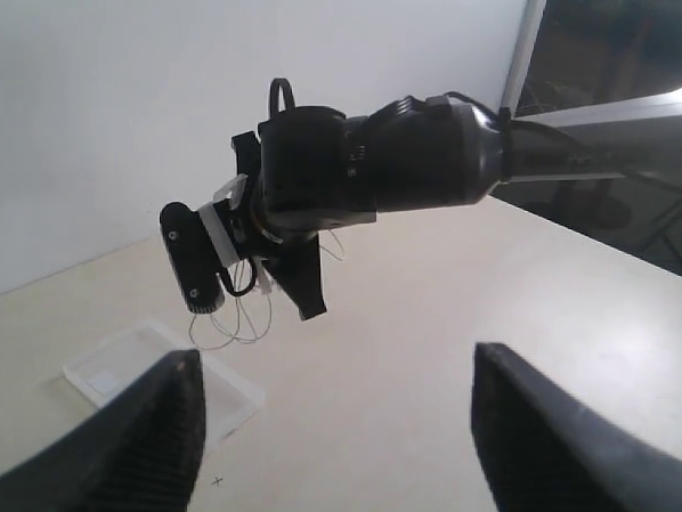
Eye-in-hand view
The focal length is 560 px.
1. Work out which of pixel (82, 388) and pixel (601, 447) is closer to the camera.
Pixel (601, 447) is closer.
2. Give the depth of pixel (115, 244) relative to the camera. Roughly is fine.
0.79 m.
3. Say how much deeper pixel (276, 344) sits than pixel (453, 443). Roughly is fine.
Roughly 0.09 m farther from the camera.
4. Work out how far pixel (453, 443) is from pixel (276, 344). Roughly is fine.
~0.23 m
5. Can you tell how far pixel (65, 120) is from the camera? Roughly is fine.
0.65 m, roughly.
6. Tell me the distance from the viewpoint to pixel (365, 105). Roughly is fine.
Roughly 1.10 m from the viewpoint.
